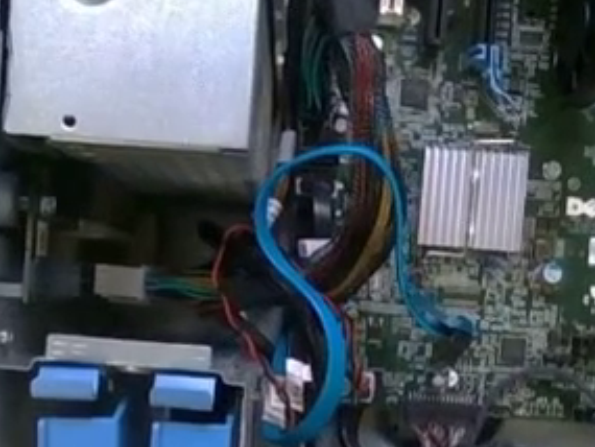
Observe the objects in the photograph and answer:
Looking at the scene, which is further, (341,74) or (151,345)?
(341,74)

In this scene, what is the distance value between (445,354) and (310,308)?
0.355 feet

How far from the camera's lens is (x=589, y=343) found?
351mm

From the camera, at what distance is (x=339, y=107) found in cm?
34.0

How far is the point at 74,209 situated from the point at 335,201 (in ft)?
0.390

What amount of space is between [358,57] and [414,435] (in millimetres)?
159

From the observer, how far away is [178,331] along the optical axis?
30.1 cm

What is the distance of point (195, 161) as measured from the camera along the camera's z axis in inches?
9.34

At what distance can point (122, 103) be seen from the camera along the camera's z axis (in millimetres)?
213

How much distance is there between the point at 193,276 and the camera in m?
0.290

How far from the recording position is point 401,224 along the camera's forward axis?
278 mm

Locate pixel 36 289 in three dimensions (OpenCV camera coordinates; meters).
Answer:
(-0.074, 0.019, 0.234)

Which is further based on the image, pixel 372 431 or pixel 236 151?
pixel 372 431

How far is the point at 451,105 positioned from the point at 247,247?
0.419ft

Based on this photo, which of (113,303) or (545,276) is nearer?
(113,303)

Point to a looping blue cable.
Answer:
(335, 354)

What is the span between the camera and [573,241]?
1.161 ft

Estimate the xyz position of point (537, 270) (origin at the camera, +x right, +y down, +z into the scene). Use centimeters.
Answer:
(10.2, 2.0, 35.2)
